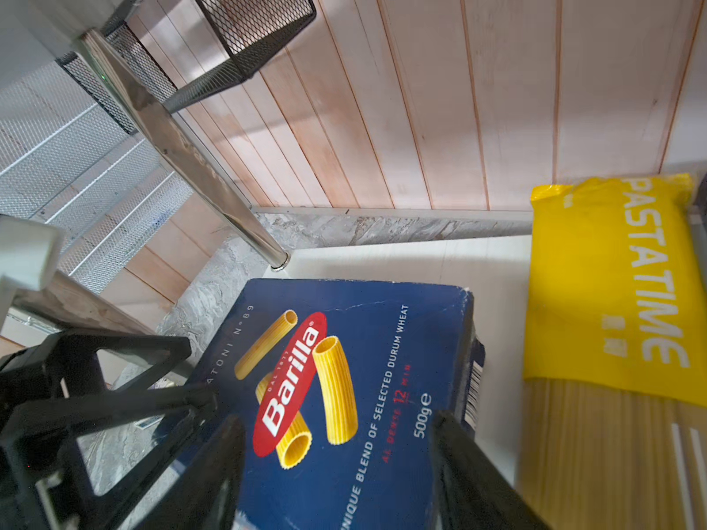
**What's the approach distance from the fingertips to the yellow bag seen at (608, 284)? I need it in mm.**
84

**how far left-right is the yellow bag seen at (608, 284) relative to the hand
I need it in mm. Use signs: + is left.**
-162

